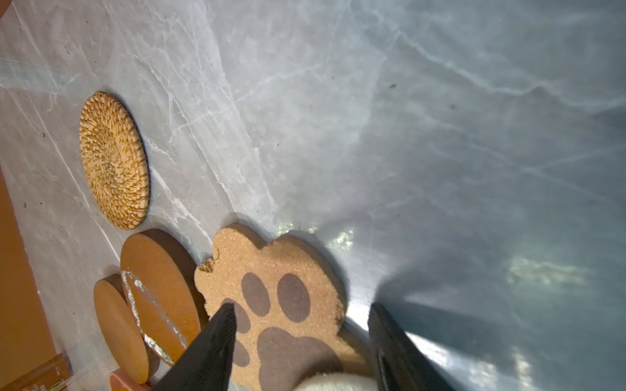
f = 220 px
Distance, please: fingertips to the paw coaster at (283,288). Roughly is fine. ~2 centimetres
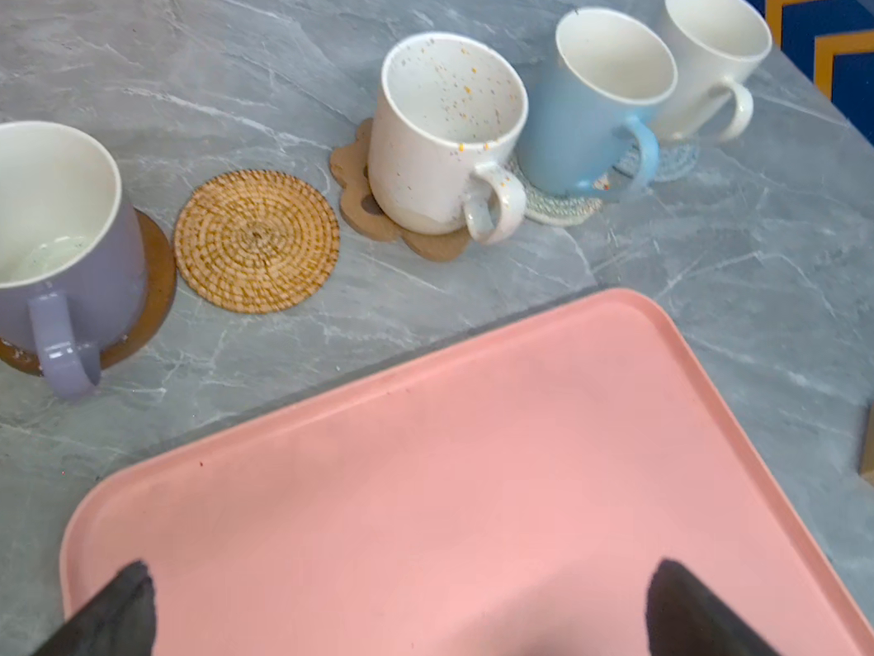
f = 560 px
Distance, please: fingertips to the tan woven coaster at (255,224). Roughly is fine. ~31 centimetres
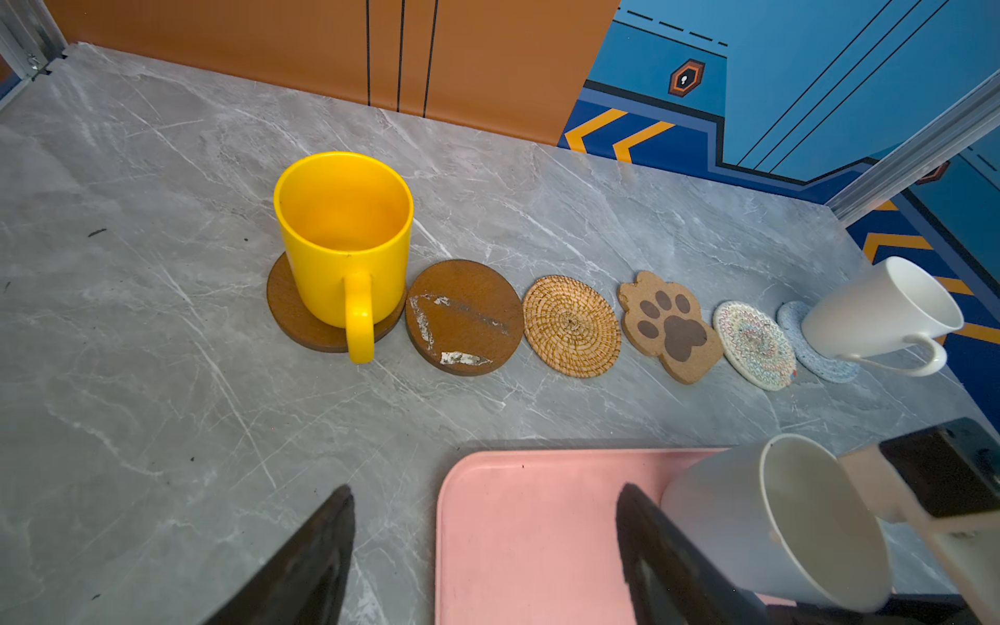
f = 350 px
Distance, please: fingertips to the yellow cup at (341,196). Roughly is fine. ~23 centimetres
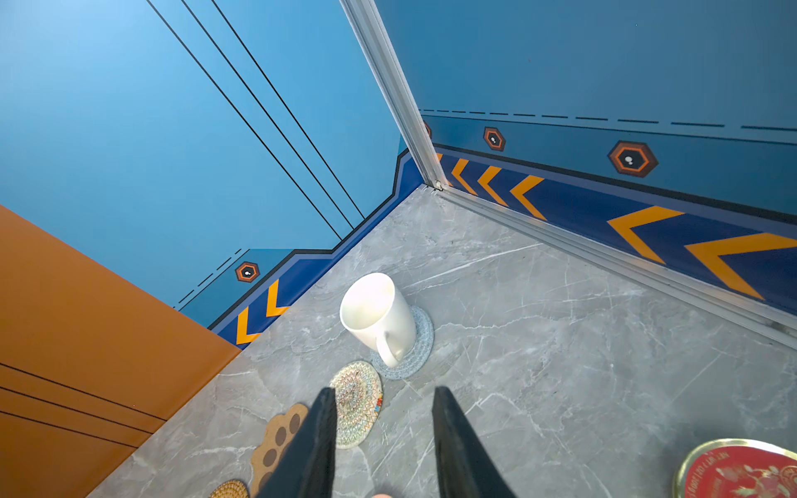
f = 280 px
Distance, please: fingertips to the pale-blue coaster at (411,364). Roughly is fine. ~32 centimetres
